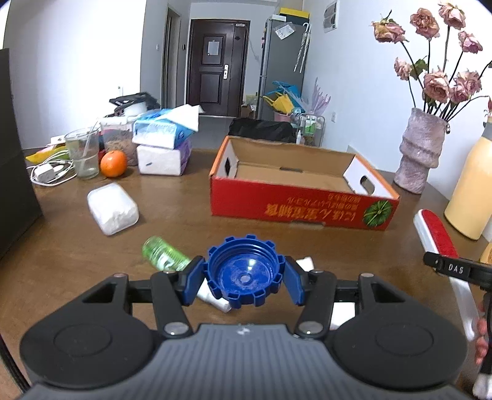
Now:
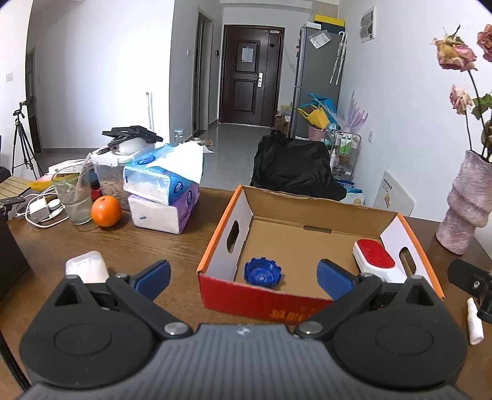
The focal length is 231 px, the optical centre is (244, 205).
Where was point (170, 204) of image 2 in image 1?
[174, 148]
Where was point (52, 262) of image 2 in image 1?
[67, 205]
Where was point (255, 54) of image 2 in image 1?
[221, 46]
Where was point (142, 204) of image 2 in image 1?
[150, 151]
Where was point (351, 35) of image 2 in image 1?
[315, 26]
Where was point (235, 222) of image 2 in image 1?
[228, 158]
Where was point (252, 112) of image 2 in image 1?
[218, 103]
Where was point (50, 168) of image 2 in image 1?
[52, 139]
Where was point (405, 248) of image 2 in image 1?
[364, 177]
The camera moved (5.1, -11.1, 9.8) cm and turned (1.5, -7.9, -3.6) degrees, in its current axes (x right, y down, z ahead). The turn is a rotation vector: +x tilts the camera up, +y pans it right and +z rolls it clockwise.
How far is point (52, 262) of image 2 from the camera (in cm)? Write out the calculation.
In image 1: (67, 205)
Lens distortion: too large to triangulate
Depth ~ 29.7 cm
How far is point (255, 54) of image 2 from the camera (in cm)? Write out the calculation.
In image 1: (221, 46)
Lens distortion: too large to triangulate
Depth ~ 377.4 cm
